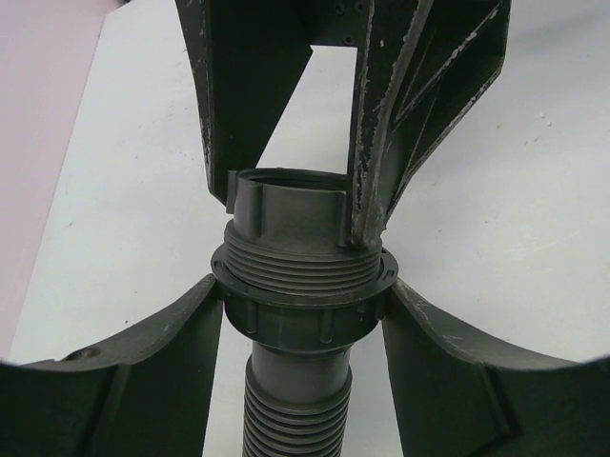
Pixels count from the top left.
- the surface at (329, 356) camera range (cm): 12.7
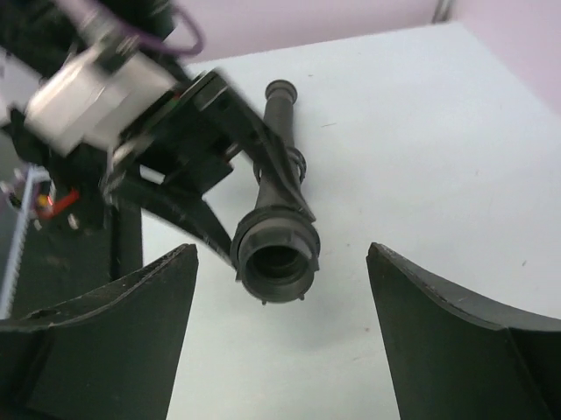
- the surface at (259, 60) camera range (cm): 68.5
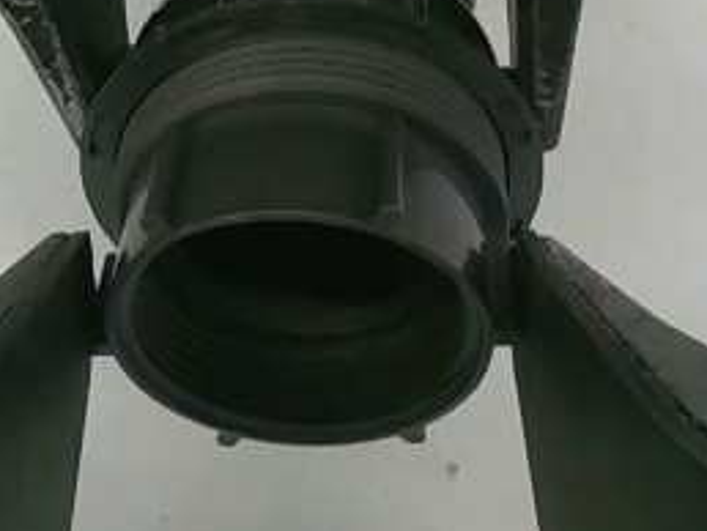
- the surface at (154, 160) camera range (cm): 14.5
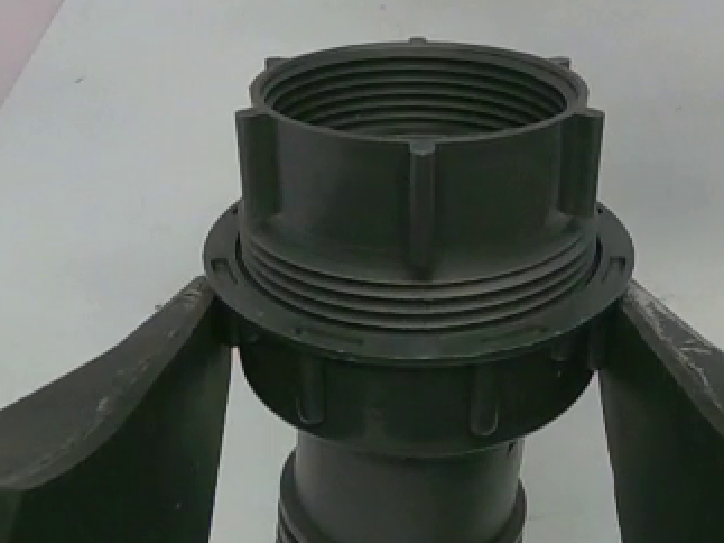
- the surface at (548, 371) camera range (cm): 12.5
